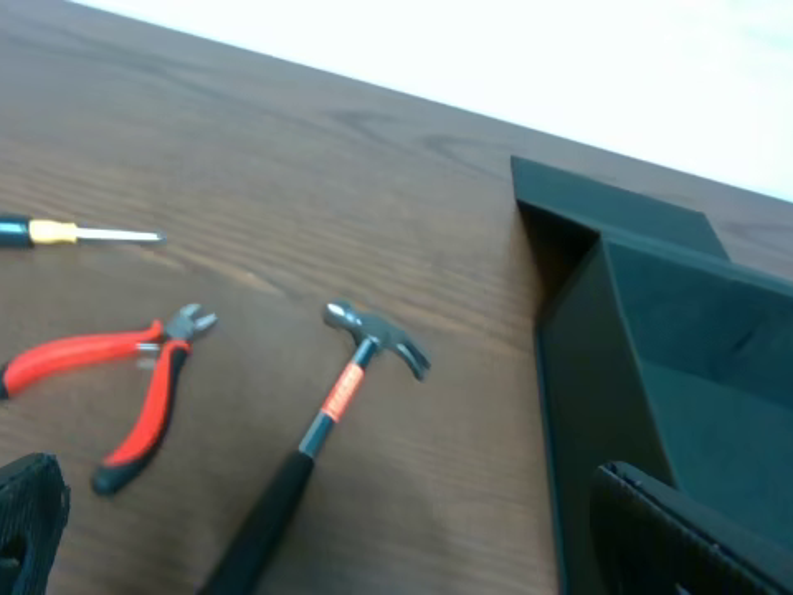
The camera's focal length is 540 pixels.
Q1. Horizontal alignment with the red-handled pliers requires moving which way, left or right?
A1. Left.

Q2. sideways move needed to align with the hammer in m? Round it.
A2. Right 0.03 m.

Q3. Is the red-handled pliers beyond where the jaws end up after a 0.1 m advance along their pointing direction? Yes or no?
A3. Yes.

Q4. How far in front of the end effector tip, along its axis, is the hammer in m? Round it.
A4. 0.19 m.

